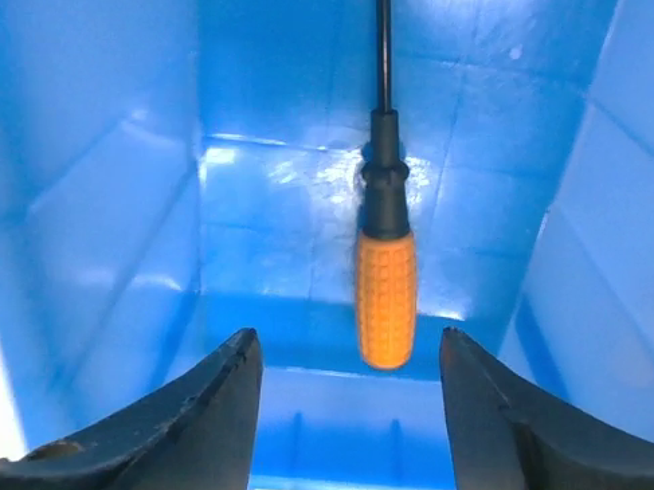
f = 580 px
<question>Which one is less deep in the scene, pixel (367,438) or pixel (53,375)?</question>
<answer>Pixel (53,375)</answer>
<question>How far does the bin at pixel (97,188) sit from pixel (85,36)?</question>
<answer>3.1 centimetres</answer>
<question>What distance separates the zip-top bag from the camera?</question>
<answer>No zip-top bag in this image</answer>
